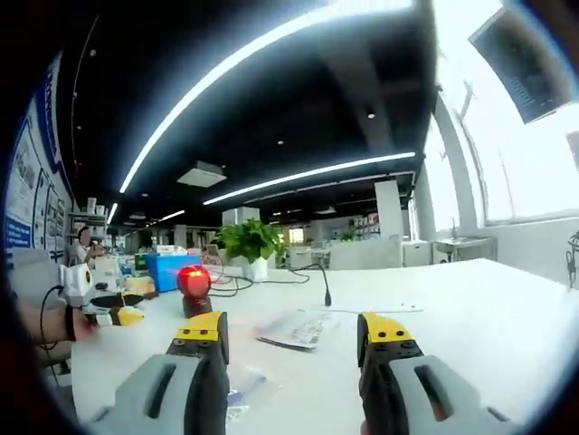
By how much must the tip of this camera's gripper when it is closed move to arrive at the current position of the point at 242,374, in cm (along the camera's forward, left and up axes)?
(6.8, 9.3, -15.3)

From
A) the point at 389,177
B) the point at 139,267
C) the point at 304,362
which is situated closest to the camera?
the point at 304,362

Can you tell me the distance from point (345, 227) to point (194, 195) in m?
4.468

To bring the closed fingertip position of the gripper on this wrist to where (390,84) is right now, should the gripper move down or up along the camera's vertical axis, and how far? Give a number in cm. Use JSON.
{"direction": "up", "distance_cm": 185.5}

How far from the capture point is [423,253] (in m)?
2.299

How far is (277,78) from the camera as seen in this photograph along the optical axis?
1.797 m

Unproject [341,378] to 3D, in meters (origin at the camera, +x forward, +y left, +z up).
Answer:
(0.186, -0.053, -0.201)

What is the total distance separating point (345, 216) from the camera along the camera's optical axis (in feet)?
17.929

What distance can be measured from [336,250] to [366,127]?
2514 millimetres

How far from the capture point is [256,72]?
5.446 ft

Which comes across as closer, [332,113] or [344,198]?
[332,113]

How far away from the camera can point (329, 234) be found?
5.402 metres

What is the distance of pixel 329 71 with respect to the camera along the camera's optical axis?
1698 mm

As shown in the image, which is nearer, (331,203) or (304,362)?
(304,362)

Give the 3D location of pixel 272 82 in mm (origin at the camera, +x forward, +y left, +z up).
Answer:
(1848, 342, 1720)

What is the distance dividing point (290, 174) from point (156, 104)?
3230 millimetres

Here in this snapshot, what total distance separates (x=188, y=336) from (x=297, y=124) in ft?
10.205

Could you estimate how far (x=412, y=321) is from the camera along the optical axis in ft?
1.016

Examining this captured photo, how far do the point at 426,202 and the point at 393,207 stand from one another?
1112 millimetres

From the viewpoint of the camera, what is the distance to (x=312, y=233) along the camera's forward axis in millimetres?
5468

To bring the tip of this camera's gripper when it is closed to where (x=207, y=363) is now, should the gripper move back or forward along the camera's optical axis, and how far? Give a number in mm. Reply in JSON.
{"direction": "back", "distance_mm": 74}

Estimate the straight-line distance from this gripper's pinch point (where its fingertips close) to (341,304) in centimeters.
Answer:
41.3

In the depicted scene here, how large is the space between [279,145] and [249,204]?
2.692 m

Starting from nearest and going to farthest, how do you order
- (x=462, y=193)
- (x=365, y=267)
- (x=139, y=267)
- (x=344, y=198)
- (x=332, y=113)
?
(x=139, y=267)
(x=365, y=267)
(x=462, y=193)
(x=332, y=113)
(x=344, y=198)

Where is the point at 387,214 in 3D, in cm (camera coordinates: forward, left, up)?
(488.8, -237.4, 26.0)

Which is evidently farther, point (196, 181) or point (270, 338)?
point (196, 181)

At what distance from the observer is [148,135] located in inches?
87.91
